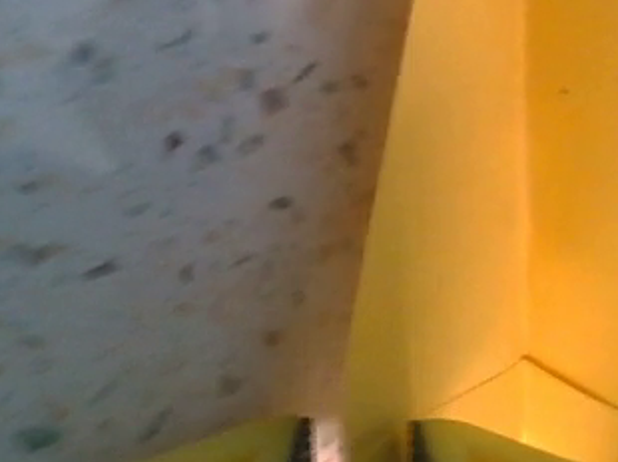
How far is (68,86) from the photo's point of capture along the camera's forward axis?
69 mm

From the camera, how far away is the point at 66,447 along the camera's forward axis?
8.1 cm

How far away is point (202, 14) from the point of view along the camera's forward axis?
7.4 cm

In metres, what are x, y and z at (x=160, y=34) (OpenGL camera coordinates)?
(-0.014, 0.018, -0.072)

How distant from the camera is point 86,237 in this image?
2.93 inches

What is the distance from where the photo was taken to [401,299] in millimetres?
94

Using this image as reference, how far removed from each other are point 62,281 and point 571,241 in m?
0.066

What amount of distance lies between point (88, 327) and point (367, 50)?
42mm

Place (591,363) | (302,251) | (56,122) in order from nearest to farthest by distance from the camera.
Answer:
(56,122) → (302,251) → (591,363)

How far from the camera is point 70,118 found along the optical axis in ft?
0.229

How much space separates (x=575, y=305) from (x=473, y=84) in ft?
0.121

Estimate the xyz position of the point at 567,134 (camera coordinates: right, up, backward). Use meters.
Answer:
(0.033, 0.013, -0.098)

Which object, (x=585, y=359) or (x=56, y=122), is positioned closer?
(x=56, y=122)

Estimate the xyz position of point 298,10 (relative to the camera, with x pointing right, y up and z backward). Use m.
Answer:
(-0.001, 0.023, -0.080)

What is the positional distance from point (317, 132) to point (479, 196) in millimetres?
25

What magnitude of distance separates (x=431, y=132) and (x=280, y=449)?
0.127ft

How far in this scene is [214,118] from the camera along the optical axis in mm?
78

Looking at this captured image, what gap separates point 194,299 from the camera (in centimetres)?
8.4

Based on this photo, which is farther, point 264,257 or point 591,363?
point 591,363

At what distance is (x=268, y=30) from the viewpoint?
7.8 cm

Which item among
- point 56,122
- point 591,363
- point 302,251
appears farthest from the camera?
point 591,363

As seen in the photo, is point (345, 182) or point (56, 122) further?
point (345, 182)
